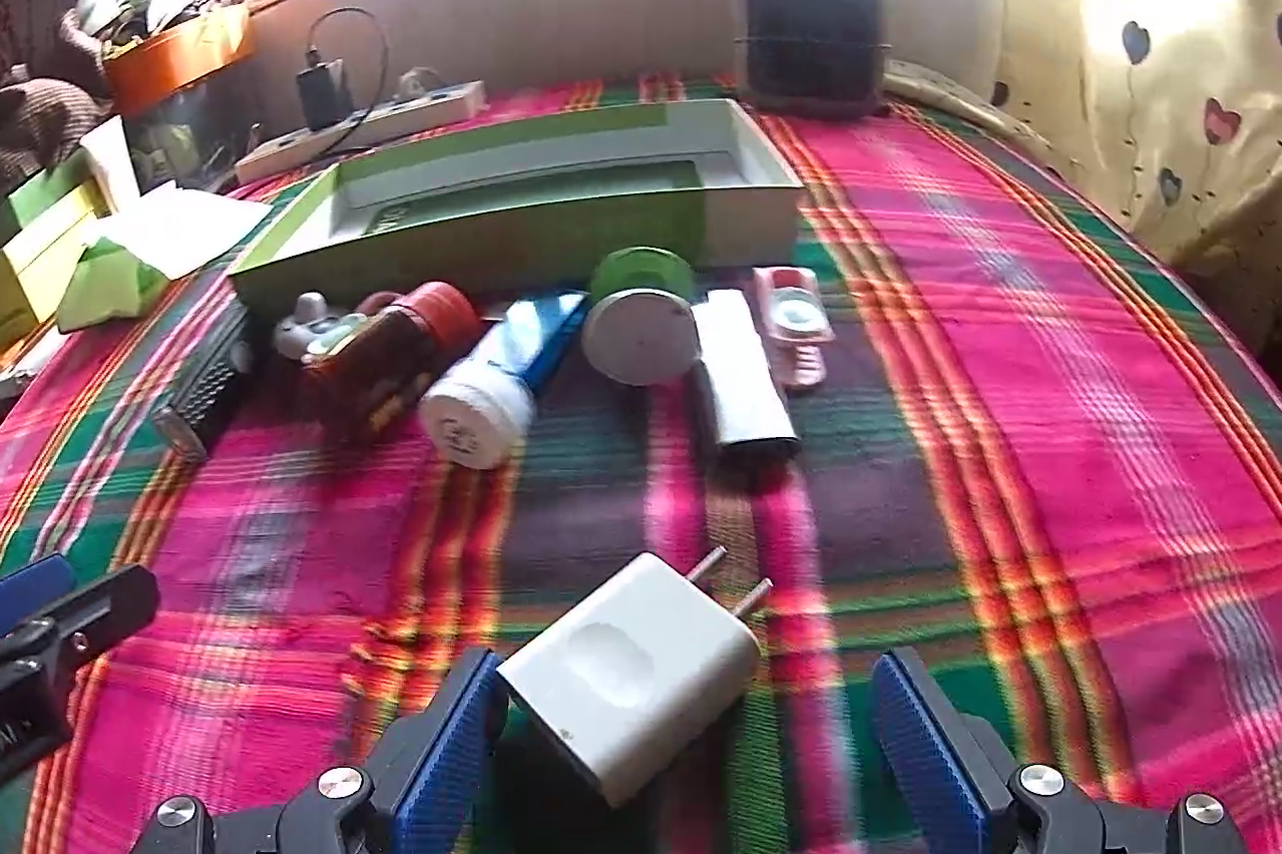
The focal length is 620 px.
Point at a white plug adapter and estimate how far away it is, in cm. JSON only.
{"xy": [633, 676], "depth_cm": 10.7}
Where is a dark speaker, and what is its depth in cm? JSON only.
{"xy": [814, 36], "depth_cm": 35.5}
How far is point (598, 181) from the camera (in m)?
0.300
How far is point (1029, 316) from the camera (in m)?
0.214
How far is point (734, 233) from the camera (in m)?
0.223
